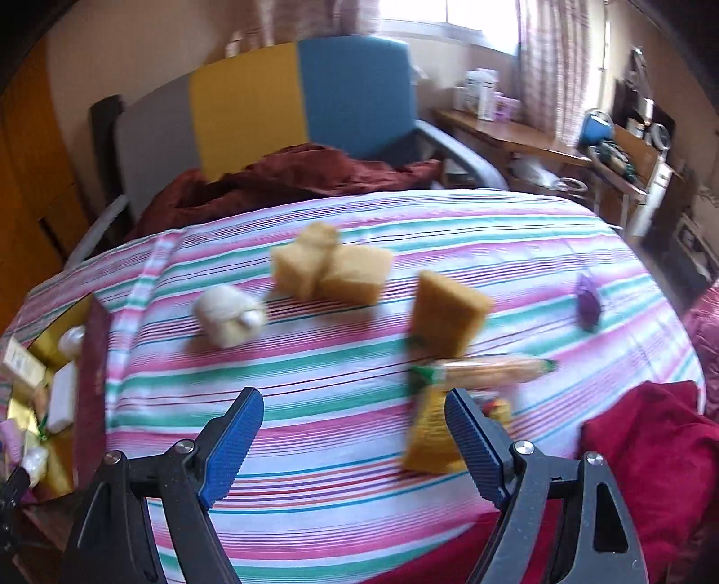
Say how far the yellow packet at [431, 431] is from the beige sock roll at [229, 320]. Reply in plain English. The vector from the yellow packet at [431, 431] to the beige sock roll at [229, 320] has a length of 0.187m.
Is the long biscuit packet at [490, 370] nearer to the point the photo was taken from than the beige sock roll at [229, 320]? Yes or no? yes
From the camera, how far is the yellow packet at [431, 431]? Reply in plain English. Measured from the camera, the yellow packet at [431, 431] is 0.164m away.
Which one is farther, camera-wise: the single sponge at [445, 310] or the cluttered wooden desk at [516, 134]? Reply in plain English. Between the single sponge at [445, 310] and the cluttered wooden desk at [516, 134], the greater distance from the camera belongs to the cluttered wooden desk.
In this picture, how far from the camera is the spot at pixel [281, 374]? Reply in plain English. Seen from the camera, the spot at pixel [281, 374] lies at a depth of 0.236m.
